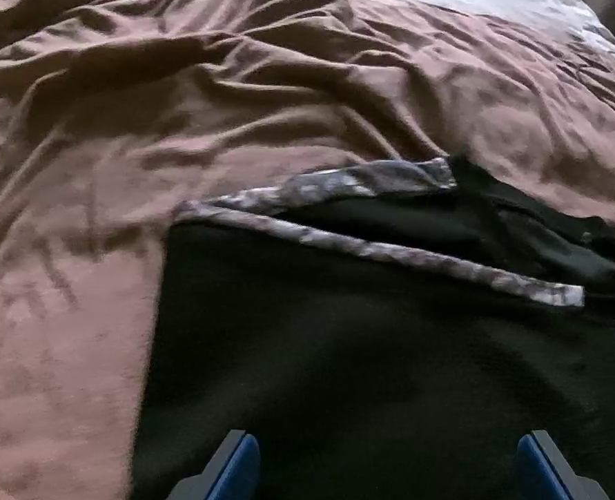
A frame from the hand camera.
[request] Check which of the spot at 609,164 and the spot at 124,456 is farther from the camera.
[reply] spot at 609,164
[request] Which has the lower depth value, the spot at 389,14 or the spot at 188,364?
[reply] spot at 188,364
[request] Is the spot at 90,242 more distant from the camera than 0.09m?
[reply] Yes
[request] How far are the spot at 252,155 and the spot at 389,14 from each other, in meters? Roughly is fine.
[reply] 0.33
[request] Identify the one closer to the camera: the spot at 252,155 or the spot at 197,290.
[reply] spot at 197,290
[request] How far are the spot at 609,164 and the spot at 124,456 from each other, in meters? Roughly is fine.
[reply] 0.42
